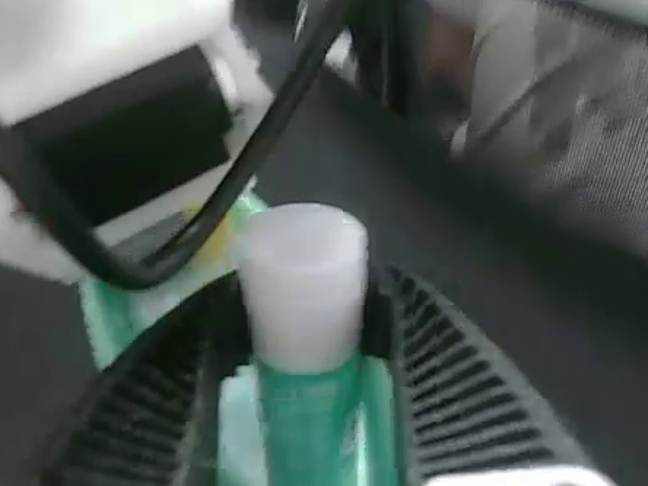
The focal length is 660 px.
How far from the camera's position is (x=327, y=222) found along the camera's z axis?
0.13 meters

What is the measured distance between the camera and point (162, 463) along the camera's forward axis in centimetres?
8.7

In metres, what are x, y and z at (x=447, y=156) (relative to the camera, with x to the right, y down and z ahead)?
(0.103, -0.072, 0.547)

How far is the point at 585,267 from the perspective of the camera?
1.535 feet

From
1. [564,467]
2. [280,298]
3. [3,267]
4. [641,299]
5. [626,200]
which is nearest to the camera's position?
[564,467]

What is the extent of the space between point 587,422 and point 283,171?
0.861 feet

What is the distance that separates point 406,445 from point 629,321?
392 mm

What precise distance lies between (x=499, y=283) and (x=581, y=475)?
368 millimetres

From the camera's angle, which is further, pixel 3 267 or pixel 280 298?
pixel 3 267

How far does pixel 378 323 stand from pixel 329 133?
431 mm

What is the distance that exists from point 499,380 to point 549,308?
0.35m

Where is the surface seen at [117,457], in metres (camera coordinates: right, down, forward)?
(-0.026, 0.027, 0.087)

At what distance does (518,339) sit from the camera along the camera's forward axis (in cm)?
40.4

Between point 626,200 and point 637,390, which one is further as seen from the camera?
point 626,200

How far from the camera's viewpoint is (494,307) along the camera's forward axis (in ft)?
1.38

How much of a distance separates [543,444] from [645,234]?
0.51 meters

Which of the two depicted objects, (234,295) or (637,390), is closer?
(234,295)

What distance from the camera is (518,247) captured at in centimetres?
47.2

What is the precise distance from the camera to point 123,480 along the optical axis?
8.4 cm

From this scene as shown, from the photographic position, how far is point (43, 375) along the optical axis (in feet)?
1.08

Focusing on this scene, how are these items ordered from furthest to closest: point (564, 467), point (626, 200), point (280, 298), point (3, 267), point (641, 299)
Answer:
point (626, 200) > point (641, 299) > point (3, 267) > point (280, 298) > point (564, 467)

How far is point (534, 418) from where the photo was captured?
0.299 ft

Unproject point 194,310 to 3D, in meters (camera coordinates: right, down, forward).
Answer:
(-0.023, 0.012, 0.118)
